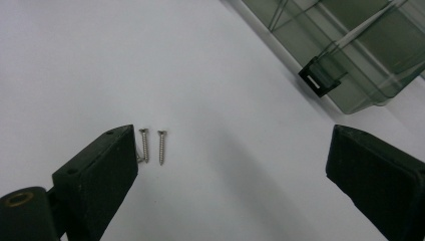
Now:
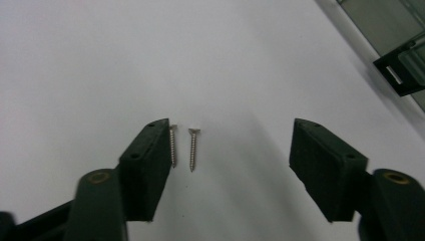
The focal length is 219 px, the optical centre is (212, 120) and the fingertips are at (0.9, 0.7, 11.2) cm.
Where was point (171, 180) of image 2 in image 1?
[143, 173]
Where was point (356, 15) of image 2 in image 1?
[284, 40]
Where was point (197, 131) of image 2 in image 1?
[164, 132]
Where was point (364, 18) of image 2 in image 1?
[287, 42]
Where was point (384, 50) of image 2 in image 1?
[304, 64]
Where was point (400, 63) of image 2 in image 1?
[312, 72]
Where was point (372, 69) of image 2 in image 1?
[299, 79]
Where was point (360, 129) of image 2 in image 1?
[293, 124]
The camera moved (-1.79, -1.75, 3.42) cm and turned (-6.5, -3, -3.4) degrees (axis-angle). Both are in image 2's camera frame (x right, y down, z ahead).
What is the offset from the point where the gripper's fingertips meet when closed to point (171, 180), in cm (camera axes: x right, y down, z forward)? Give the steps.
Same point in image 1: (143, 173)
Lens distortion: small
Corrected for the turn = (143, 173) rotated by (6.5, 3, 3.4) degrees = (154, 143)
Disparity in y = 143 - 180 = -37 px
Pixels from centre = 143 - 120 = 23 px
Depth = (focal length * move down - pixels from centre * move ahead) / disparity = (219 * (-1.75) - 23 * 3.42) / (-37) = (-383.25 - 78.66) / (-37) = -461.91 / (-37) = 12.5 cm
Right of the camera = (x - centre x) * depth / focal length = (171 - 212) * 12.5 / 219 = -2.3 cm
Down from the camera = (y - centre y) * depth / focal length = (180 - 120) * 12.5 / 219 = 3.4 cm
Offset = (right, down, depth) - fingertips = (-2.3, 3.4, 12.5) - (0.9, 0.7, 11.2) = (-3.2, 2.7, 1.3) cm
Is that point where the fingertips would close? no
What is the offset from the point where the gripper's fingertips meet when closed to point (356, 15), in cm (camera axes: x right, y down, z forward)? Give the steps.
Same point in image 1: (284, 40)
Lens distortion: small
Corrected for the turn = (284, 40) rotated by (6.5, 3, 3.4) degrees = (307, 14)
Disparity in x = 307 - 356 = -49 px
Pixels from centre = 307 - 212 = 95 px
Depth = (focal length * move right - pixels from centre * move ahead) / disparity = (219 * (-1.79) - 95 * 3.42) / (-49) = (-392.01 - 324.9) / (-49) = -716.91 / (-49) = 14.6 cm
Right of the camera = (x - centre x) * depth / focal length = (356 - 212) * 14.6 / 219 = 9.6 cm
Down from the camera = (y - centre y) * depth / focal length = (15 - 120) * 14.6 / 219 = -7.0 cm
Offset = (right, down, depth) - fingertips = (9.6, -7.0, 14.6) - (0.9, 0.7, 11.2) = (8.7, -7.7, 3.4) cm
Is that point where the fingertips would close? no
